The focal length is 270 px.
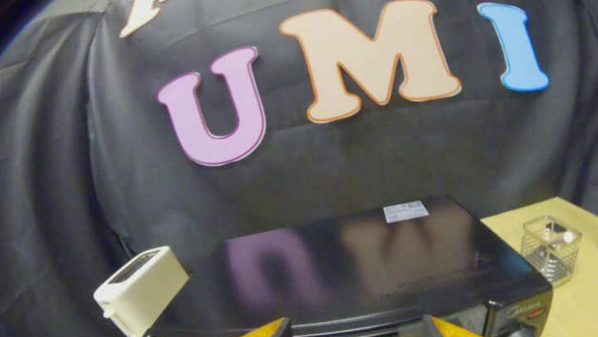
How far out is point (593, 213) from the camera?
0.47m

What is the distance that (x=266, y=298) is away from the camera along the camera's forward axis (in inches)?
7.35

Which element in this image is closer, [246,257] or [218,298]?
[218,298]

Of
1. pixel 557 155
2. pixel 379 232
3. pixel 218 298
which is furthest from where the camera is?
pixel 557 155

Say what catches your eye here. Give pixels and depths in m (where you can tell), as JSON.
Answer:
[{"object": "black toaster oven", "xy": [360, 259], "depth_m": 0.208}, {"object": "clear plastic box", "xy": [551, 247]}, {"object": "white toaster", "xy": [139, 291], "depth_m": 0.404}]

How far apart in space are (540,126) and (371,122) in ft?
1.50

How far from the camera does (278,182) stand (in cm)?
65.2

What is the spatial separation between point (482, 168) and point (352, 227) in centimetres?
47.3

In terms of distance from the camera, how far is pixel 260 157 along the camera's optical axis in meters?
0.65

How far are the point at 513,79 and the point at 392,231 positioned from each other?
0.59 m

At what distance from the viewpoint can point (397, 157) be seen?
0.59 meters

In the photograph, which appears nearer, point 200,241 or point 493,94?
point 493,94

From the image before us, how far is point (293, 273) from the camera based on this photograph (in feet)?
0.71

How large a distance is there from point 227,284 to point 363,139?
1.517 ft

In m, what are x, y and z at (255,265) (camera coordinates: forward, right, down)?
(0.251, -0.046, 0.105)

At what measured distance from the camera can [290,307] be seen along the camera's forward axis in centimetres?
16.7

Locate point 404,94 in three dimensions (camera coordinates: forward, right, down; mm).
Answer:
(547, 217, -194)

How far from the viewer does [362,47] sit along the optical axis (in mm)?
535
